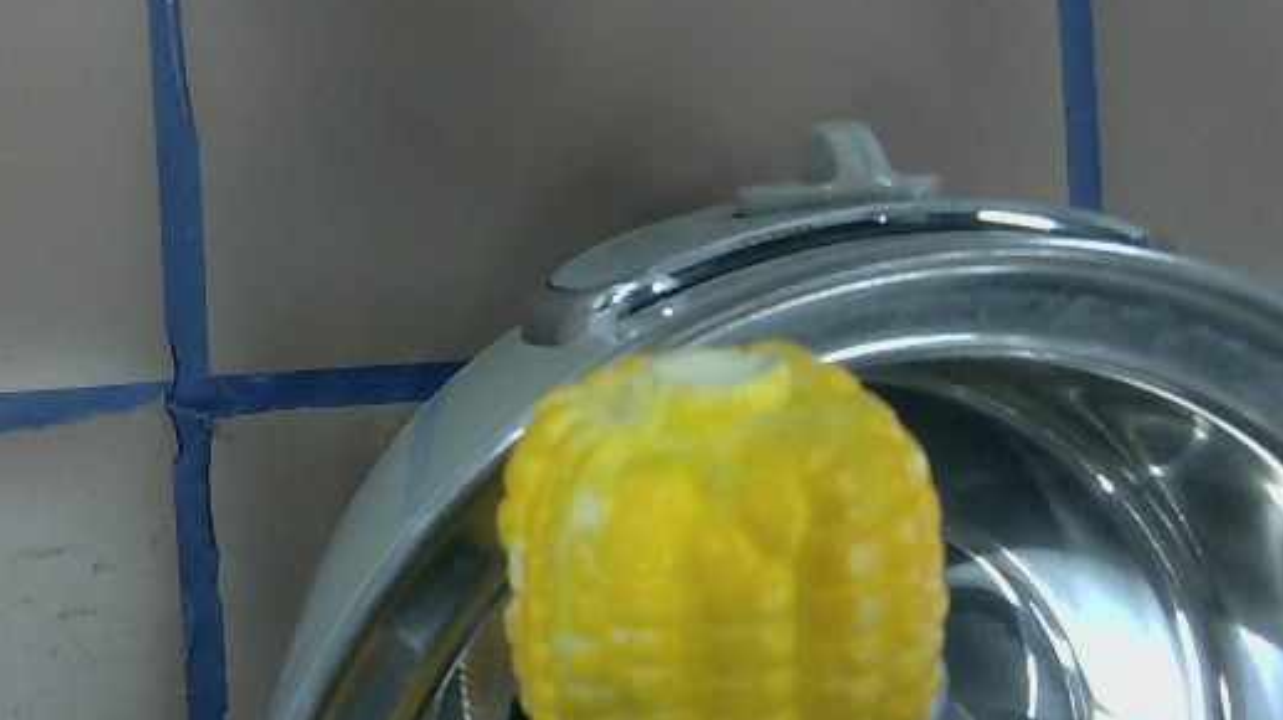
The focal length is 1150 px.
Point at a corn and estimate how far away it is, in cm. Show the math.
Pixel: (720, 512)
Opposite edges: (515, 663), (940, 631)
Size in pixels = sqrt((940 - 515)^2 + (663 - 631)^2) = 426 px
Physical size: about 4.8 cm
Distance = focal length * physical size / size in pixels = 1150 * 4.8 / 426 = 13.0 cm
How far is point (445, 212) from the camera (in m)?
0.298
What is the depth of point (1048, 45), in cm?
32.0
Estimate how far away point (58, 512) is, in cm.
28.8
